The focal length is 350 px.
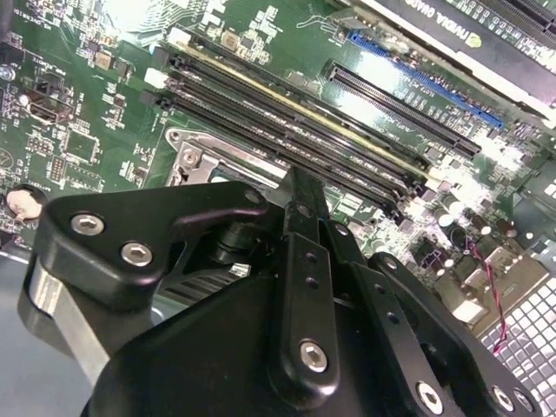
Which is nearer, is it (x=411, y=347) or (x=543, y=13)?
(x=411, y=347)

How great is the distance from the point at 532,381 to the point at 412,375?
153 mm

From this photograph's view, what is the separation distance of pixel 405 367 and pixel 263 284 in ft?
0.123

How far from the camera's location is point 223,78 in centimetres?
17.2

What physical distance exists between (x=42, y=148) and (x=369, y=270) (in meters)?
0.192

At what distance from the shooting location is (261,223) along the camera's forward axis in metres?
0.115

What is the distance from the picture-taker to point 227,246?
110 millimetres

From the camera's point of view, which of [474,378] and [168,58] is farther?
[168,58]

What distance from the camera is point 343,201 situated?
0.206 m

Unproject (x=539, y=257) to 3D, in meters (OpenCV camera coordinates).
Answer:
(0.147, 0.029, 0.190)

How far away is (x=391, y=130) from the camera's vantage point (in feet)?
0.609

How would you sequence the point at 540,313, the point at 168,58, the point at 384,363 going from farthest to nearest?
the point at 540,313 → the point at 168,58 → the point at 384,363

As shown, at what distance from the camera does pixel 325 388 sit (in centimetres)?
6.1

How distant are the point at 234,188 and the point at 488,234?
0.575 ft

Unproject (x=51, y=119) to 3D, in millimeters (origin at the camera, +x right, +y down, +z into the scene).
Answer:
(-115, -44, 173)

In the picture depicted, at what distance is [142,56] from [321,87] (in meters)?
0.090

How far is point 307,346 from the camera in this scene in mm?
67

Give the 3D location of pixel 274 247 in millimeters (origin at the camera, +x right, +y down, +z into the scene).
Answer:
(-1, 14, 115)

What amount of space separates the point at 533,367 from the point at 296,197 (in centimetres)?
15.4

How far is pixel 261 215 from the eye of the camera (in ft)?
0.370

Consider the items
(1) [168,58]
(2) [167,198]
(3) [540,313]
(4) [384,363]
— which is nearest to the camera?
(4) [384,363]

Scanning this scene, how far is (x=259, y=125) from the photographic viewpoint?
182mm

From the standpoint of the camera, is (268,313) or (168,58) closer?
(268,313)
